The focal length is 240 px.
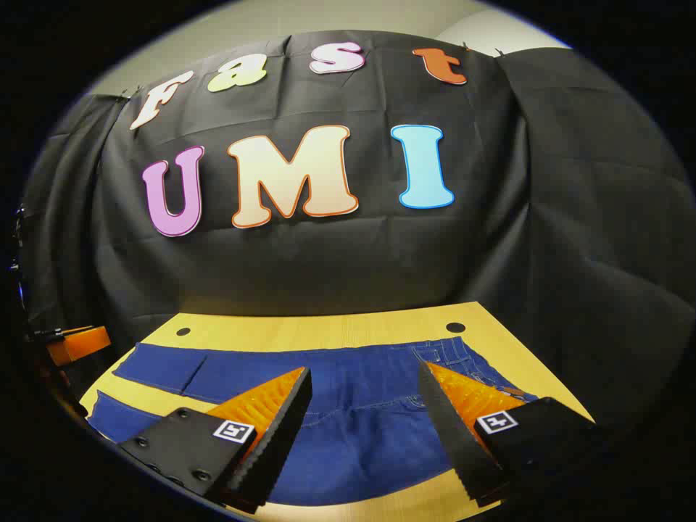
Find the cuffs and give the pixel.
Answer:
(156, 366)

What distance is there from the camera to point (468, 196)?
556 mm

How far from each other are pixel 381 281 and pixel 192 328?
55.5cm

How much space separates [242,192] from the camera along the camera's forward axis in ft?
1.659

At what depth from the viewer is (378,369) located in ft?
1.236

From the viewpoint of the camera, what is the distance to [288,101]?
0.477 m

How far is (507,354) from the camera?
1.170ft

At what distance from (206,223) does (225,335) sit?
0.326 meters

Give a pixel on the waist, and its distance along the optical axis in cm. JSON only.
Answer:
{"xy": [453, 355], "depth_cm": 38.2}

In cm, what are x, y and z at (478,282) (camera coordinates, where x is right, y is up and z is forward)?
(38.8, -7.1, 60.9)

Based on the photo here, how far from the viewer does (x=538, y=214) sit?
0.553m

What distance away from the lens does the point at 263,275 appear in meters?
0.565

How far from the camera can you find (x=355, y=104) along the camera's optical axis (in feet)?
1.592

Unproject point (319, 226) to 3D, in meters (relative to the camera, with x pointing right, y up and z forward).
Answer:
(-0.068, 0.093, 0.544)

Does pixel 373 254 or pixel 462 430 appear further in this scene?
pixel 373 254

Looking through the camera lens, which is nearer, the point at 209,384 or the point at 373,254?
the point at 209,384

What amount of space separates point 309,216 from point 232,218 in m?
0.197

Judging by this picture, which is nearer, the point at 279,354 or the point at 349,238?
the point at 279,354

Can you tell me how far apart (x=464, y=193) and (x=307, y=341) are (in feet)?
1.922
